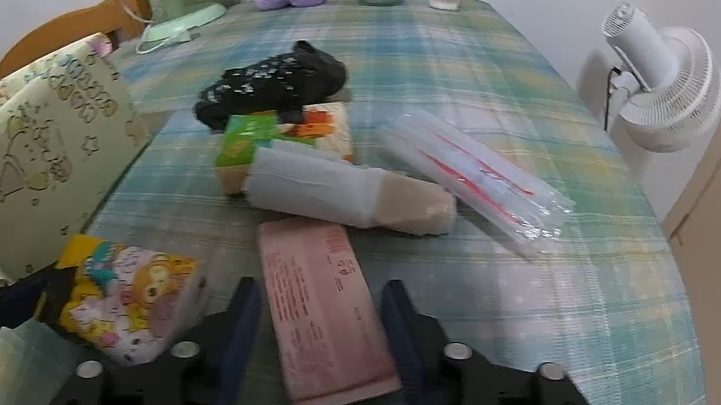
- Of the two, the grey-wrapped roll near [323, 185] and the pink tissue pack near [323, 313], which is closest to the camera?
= pink tissue pack
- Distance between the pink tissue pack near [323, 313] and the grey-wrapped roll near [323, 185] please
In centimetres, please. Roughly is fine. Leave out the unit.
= 6
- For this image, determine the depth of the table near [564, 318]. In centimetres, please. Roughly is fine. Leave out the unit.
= 11
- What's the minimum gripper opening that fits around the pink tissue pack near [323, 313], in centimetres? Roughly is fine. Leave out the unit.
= 4
